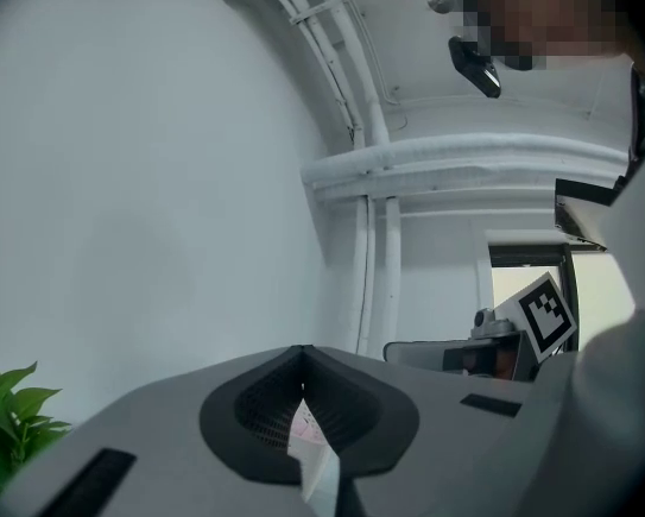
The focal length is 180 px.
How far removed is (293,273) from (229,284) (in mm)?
428

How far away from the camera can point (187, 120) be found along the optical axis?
0.408 metres

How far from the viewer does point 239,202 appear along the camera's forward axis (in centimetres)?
64.6

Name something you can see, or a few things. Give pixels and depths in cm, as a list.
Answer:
- white wall (160, 191): 37.2 cm

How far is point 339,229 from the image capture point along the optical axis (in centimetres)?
147.4

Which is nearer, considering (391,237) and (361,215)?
(391,237)

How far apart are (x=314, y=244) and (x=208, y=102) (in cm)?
97.2

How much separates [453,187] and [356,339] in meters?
1.064

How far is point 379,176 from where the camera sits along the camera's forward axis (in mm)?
1059

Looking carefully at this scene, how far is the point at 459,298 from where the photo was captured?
981 mm

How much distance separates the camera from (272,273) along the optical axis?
828mm

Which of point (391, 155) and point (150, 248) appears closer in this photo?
point (150, 248)

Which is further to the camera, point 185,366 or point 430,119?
point 430,119

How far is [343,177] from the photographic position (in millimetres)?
1097

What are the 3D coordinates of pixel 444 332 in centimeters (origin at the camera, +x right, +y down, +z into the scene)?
(75.4, 44.4, 95.6)

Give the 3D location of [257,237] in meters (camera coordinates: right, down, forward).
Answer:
(-0.282, -0.094, 0.739)

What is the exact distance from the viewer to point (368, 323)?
3.146ft

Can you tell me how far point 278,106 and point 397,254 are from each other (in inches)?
44.58
